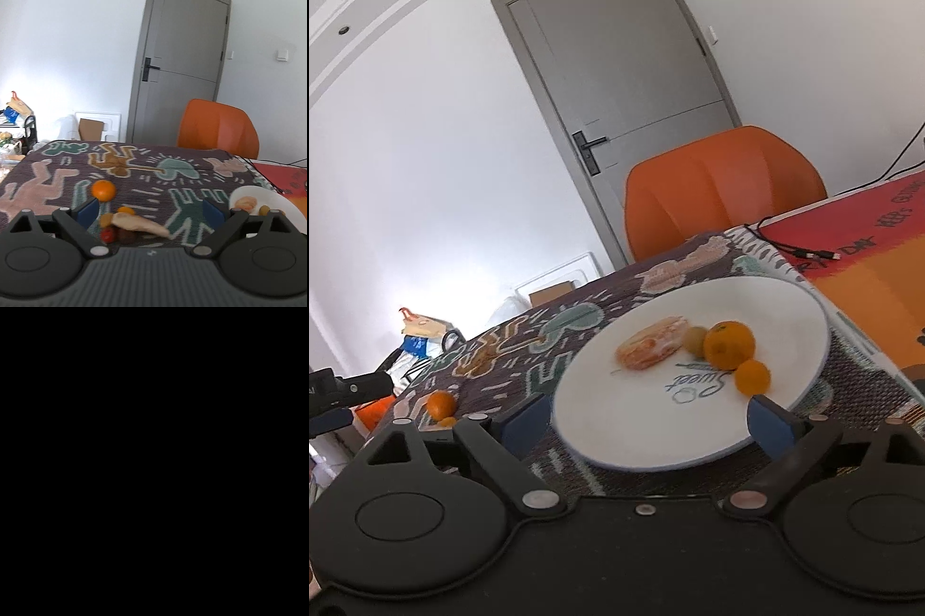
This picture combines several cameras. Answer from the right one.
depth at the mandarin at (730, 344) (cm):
23.8
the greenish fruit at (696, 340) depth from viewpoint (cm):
27.4
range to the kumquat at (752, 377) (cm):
21.1
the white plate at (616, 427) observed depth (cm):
23.8
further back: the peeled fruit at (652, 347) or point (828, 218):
point (828, 218)
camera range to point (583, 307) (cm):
50.3
